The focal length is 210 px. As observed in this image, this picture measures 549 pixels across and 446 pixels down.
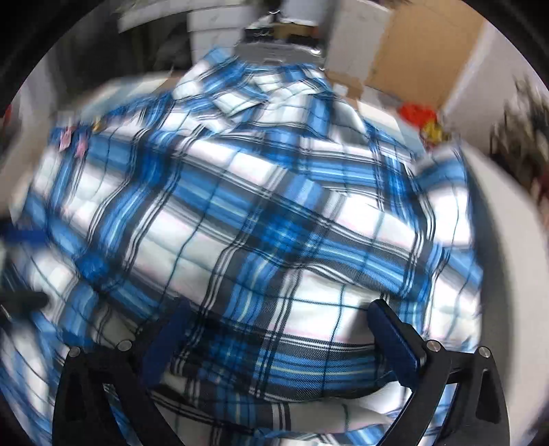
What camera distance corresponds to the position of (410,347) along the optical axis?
2.46 inches

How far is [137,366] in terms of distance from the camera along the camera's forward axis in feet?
0.164

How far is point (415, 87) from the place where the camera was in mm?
1124

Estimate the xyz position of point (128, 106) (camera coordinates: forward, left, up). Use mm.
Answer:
(189, 213, 181)

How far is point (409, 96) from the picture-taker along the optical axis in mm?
1217

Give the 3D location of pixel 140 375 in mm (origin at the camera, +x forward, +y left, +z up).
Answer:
(48, 48, -47)

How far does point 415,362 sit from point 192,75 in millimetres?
325

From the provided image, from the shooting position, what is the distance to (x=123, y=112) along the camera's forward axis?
0.187 meters

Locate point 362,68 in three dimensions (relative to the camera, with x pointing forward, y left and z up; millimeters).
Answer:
(841, -465, 967)

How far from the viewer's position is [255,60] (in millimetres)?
772

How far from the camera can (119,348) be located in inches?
2.15

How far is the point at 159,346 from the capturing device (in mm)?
65

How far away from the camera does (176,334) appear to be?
8.0cm
